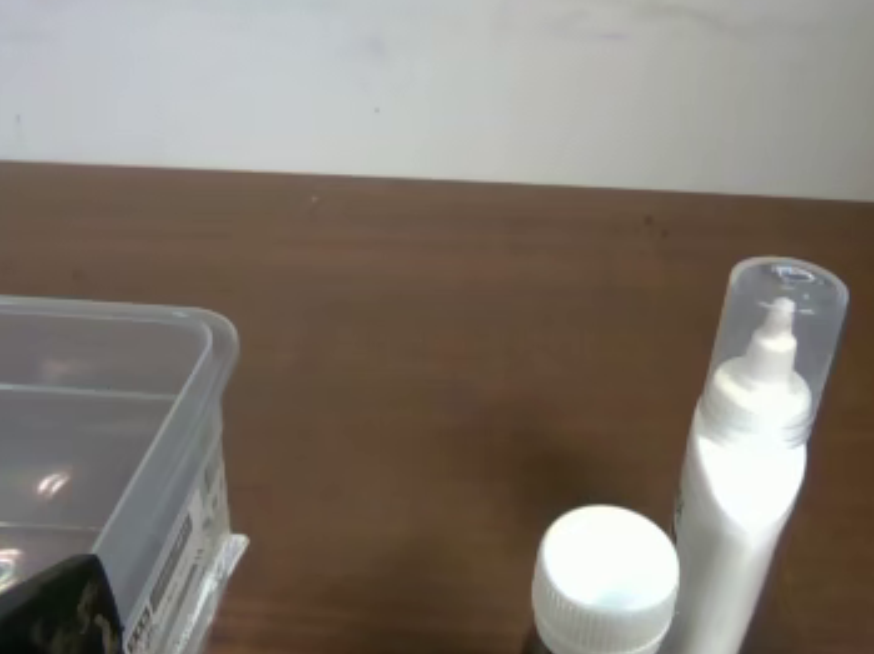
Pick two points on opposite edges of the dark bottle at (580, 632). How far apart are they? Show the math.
Actual size ≈ 2.5 cm
Endpoints: (535, 625), (659, 645)
Apparent size = √((659 - 535)² + (645 - 625)²) = 126 px
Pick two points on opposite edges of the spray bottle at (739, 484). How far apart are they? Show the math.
Actual size ≈ 3.0 cm
Endpoints: (682, 469), (796, 499)
Apparent size = √((796 - 682)² + (499 - 469)²) = 118 px
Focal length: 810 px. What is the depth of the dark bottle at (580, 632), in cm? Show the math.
Depth = focal length × actual size / apparent size = 810 × 2.5 / 126 = 16.1 cm
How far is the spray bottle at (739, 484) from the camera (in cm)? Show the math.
Depth = focal length × actual size / apparent size = 810 × 3.0 / 118 = 20.6 cm
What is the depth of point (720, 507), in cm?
21.0
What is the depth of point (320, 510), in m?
0.321
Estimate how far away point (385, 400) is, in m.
0.382
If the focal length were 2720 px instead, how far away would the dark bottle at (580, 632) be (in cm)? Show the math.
Depth = focal length × actual size / apparent size = 2720 × 2.5 / 126 = 54.0 cm
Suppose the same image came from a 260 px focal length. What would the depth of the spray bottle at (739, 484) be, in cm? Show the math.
Depth = focal length × actual size / apparent size = 260 × 3.0 / 118 = 6.6 cm
